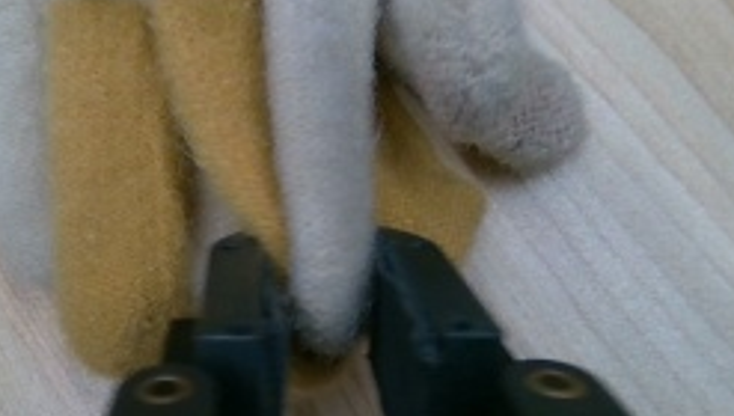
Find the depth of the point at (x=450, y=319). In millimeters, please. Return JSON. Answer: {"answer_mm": 76}
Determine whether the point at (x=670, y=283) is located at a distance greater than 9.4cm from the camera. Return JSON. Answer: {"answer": true}
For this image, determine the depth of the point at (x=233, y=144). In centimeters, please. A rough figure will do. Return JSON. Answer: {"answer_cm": 11}
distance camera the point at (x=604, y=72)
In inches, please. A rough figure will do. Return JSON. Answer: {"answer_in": 5}
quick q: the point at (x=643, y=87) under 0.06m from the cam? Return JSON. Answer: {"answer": false}
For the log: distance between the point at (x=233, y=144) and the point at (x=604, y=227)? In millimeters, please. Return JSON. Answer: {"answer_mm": 71}
